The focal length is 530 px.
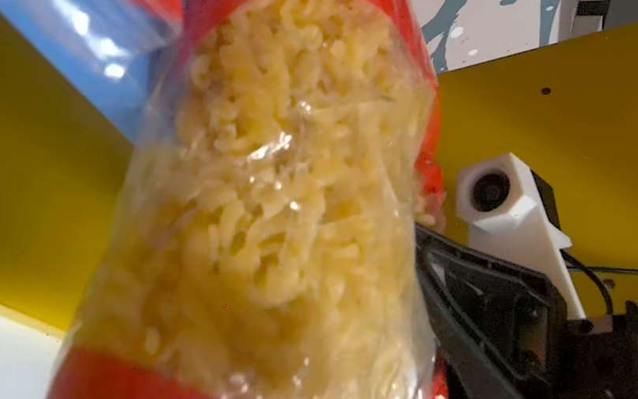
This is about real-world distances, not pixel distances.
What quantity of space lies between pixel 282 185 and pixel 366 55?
0.039m

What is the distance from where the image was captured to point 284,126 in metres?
0.104

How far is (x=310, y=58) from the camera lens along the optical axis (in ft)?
0.369

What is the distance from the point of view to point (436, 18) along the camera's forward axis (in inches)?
27.52

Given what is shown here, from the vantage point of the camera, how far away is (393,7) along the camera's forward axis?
13.4 centimetres

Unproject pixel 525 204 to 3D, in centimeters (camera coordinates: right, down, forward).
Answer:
(9.6, 0.2, 27.6)

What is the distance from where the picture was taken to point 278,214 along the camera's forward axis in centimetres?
9.8

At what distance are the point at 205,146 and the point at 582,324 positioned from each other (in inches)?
7.56

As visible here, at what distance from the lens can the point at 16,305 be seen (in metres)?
0.224

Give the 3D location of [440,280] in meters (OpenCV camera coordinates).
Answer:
(0.040, 0.026, 0.197)

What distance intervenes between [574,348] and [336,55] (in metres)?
0.164

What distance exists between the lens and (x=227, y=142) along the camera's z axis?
0.098m

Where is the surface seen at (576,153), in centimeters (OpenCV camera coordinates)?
(15.7, -2.8, 36.7)

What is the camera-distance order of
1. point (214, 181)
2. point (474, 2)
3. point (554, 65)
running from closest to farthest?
point (214, 181)
point (554, 65)
point (474, 2)

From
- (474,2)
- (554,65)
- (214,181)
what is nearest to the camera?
(214,181)

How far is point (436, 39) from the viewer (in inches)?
28.99

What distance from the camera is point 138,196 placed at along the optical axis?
9.8 cm

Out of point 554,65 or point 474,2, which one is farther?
point 474,2

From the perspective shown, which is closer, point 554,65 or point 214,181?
point 214,181

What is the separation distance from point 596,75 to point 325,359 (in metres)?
0.355

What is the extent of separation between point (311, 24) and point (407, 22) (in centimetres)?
3.6

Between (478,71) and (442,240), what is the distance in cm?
23.8
